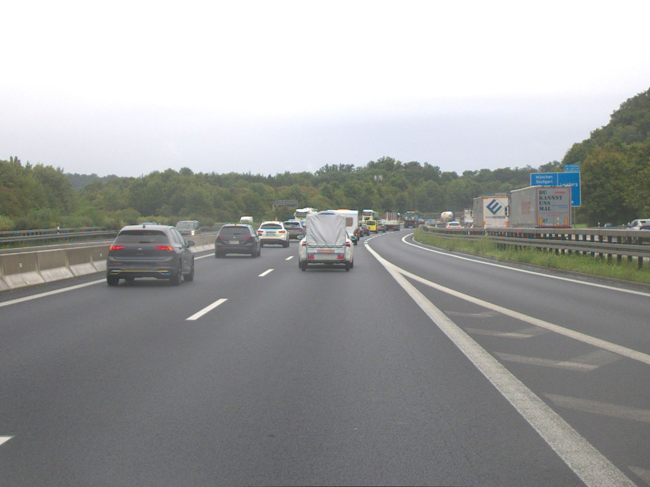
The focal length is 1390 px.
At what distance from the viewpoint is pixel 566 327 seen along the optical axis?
20185 mm

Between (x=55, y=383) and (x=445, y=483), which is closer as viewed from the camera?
(x=445, y=483)

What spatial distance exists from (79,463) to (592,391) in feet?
18.3

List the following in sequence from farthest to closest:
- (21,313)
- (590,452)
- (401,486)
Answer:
1. (21,313)
2. (590,452)
3. (401,486)

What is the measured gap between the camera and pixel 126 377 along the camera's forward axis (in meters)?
13.9

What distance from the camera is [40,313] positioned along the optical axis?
75.8ft

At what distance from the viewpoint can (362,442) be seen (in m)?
9.69

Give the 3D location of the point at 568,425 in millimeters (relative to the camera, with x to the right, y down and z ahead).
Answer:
(1834, 1366, 10455)

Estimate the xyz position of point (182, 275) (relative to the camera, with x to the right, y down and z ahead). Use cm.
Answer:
(-330, 74, 3237)

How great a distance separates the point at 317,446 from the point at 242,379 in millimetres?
4081

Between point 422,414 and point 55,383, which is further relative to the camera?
point 55,383

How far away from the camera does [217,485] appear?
8135mm

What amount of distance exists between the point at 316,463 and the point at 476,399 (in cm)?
360

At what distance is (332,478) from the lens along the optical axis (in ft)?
27.2

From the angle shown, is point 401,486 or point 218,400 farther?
point 218,400

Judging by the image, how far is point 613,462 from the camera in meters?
8.92

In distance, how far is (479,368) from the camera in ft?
48.0

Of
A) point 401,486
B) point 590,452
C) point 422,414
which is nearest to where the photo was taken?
point 401,486

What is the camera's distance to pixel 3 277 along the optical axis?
95.7 ft

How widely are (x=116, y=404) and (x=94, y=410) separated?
15.7 inches

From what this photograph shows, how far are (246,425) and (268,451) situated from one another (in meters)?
1.12

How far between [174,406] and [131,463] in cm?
266

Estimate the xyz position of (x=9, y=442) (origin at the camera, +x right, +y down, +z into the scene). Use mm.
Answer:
(-2178, 1368, 9641)
